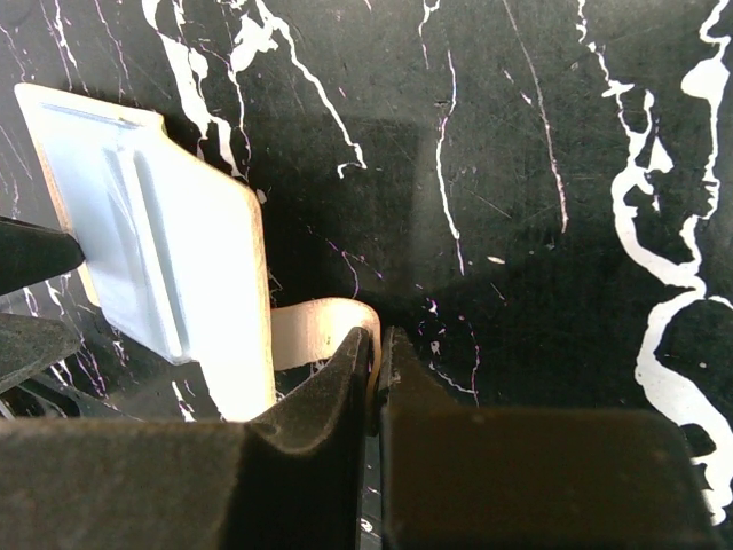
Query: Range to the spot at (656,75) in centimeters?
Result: Its depth is about 8.9 centimeters.
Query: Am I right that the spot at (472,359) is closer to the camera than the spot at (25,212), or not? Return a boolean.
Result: True
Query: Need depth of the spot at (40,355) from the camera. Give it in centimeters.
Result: Roughly 16.5 centimeters.
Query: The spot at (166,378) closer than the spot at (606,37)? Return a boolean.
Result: False
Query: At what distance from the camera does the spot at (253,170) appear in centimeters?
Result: The depth is 16.0 centimeters.
